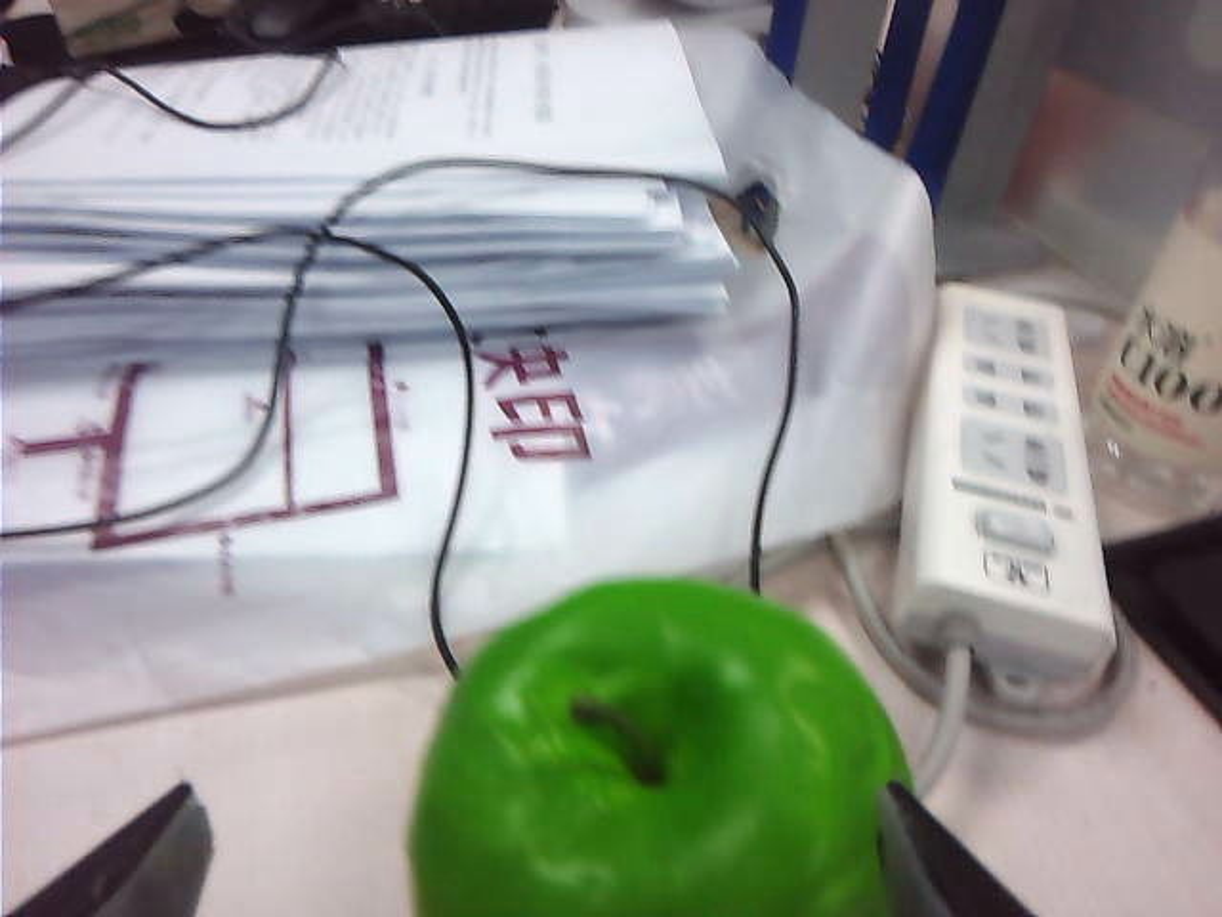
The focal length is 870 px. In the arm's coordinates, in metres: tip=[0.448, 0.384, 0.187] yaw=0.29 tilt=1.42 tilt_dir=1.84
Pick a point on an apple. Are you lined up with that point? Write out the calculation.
Apple: pixel (663, 746)
Spot straight below the gripper: (537, 892)
Error right in the picture ≈ 0.016 m
Error up in the picture ≈ 0.021 m
Picture right, in the arm's axes = (cos(yaw), sin(yaw)) = (cos(0.29), sin(0.29)) = (0.958, 0.286)
Picture up, in the arm's axes = (-sin(yaw), cos(yaw)) = (-0.286, 0.958)
Move = error right × picture right + error up × picture up = 0.016 × (0.958, 0.286) + 0.021 × (-0.286, 0.958) = (0.009, 0.025) m
Goal = tip + move = (0.448, 0.384) + (0.009, 0.025) = (0.457, 0.409) m
Distance to move = √(0.009² + 0.025²) = 0.027 m
Lined up (within 0.02 m)? 0.027 ≥ 0.02, so no
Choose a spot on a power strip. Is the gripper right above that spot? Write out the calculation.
Power strip: pixel (999, 572)
Spot straight below the gripper: (537, 892)
Error right in the picture ≈ 0.126 m
Error up in the picture ≈ 0.127 m
Picture right, in the arm's axes = (cos(yaw), sin(yaw)) = (cos(0.29), sin(0.29)) = (0.958, 0.286)
Picture up, in the arm's axes = (-sin(yaw), cos(yaw)) = (-0.286, 0.958)
Move = error right × picture right + error up × picture up = 0.126 × (0.958, 0.286) + 0.127 × (-0.286, 0.958) = (0.084, 0.158) m
Goal = tip + move = (0.448, 0.384) + (0.084, 0.158) = (0.532, 0.542) m
Distance to move = √(0.084² + 0.158²) = 0.179 m
Lined up (within 0.02 m)? 0.179 ≥ 0.02, so no
